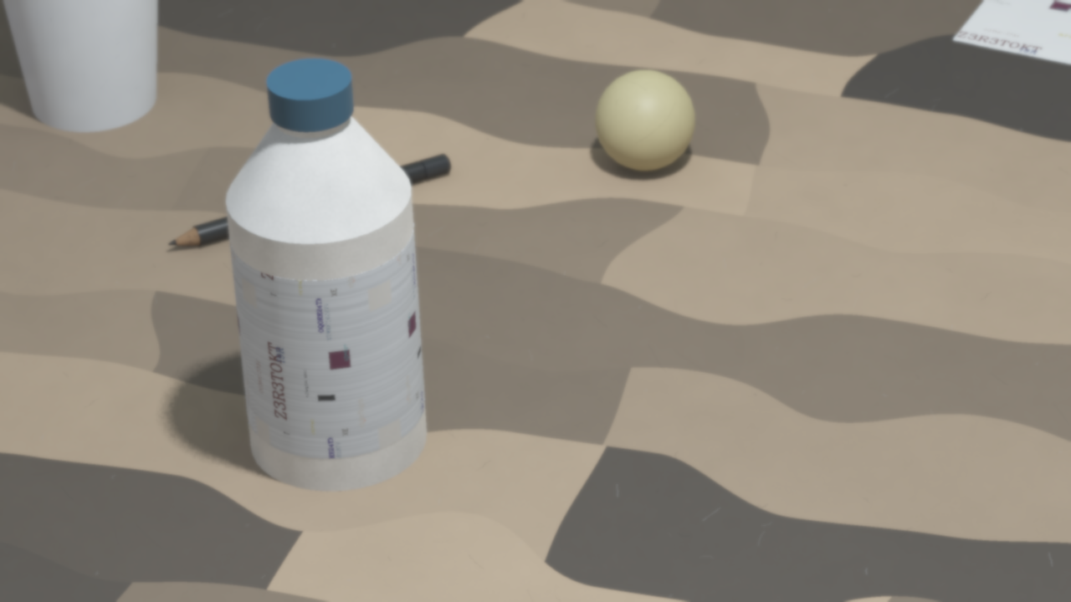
Where along the depth axis is the bottle near 326,291, counting from the camera? I need it in cm. Digits only.
109.8
How far is it from the ball near 645,119 over to the bottle near 326,291? I need it in cm. Digits only.
24.9
In this image, which is closer: the surface at 361,172 or the ball near 645,119?
surface at 361,172
What is the distance between the camera and the surface at 977,285? I need it in cm. Digits only.
124.9
Depth comparison between the surface at 83,91 and the surface at 848,435: which is farther?
surface at 83,91
Estimate, in the real 3D scene, the distance from the surface at 361,172 to the surface at 83,91. I need it in cm. Digits only.
30.5
what is distance of the surface at 366,477 to the camera
I need it in cm. Digits only.
114.6
